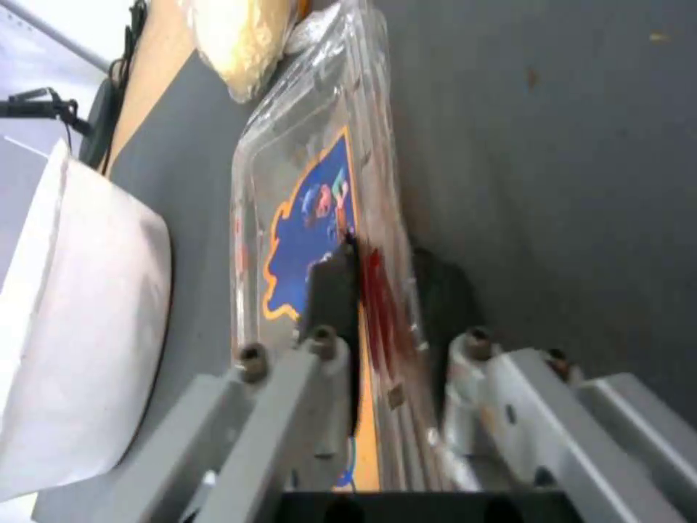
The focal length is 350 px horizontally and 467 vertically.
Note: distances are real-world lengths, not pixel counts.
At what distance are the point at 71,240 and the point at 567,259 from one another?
0.951ft

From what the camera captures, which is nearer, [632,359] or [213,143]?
[632,359]

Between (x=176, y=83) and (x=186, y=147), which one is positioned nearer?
(x=186, y=147)

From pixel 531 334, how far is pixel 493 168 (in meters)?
0.05

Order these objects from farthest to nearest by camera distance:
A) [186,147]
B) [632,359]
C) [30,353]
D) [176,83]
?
[176,83] > [186,147] > [30,353] > [632,359]

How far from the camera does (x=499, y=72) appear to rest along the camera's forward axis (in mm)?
136

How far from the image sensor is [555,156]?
0.383ft

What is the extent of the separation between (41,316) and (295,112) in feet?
0.61

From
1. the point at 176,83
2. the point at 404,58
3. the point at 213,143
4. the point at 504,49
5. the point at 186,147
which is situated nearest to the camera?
the point at 504,49

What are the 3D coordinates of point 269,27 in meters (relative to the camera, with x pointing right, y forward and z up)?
(-0.052, 0.229, 0.114)

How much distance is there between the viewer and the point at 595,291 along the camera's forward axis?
0.10m

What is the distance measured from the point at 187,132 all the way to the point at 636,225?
36.3 centimetres

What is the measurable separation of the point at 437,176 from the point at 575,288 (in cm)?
6.0

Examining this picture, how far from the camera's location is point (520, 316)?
0.11m

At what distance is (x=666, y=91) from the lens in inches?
3.96

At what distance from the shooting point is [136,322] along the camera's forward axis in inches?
10.54

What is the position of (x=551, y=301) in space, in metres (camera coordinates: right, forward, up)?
(0.063, 0.109, -0.009)

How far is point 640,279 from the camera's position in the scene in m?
0.10

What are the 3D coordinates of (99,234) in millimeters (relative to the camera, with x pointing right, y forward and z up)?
(-186, 261, 15)

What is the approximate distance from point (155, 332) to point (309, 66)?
19.9 cm

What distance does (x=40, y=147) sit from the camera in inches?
41.34

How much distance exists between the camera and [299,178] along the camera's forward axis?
18.1 centimetres

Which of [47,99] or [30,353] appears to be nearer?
[30,353]
